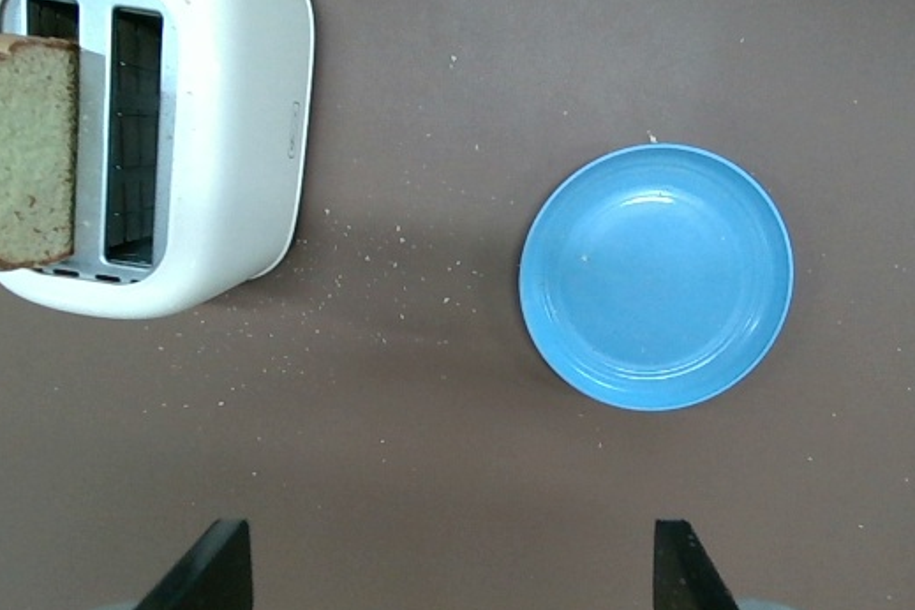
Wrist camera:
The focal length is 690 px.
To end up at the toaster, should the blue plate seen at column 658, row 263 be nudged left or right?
left

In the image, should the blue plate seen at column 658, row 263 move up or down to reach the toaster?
up

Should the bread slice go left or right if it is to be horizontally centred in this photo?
right

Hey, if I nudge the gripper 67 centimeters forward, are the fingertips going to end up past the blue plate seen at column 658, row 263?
Yes.

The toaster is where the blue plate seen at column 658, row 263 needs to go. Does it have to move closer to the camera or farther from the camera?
closer

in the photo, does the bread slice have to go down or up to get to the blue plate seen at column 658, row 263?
down

